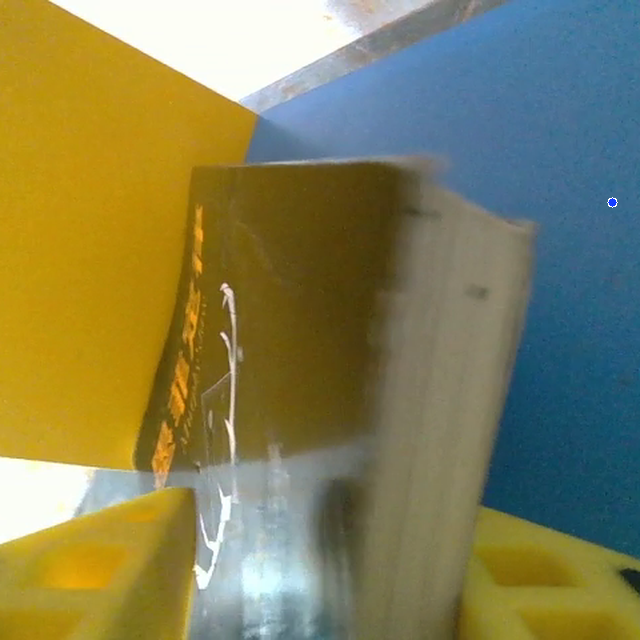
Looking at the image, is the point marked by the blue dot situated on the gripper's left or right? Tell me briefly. Hmm, right.
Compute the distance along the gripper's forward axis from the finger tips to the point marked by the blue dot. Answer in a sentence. It's 4.1 cm.
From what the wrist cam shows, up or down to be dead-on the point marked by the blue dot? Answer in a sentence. I'd say up.
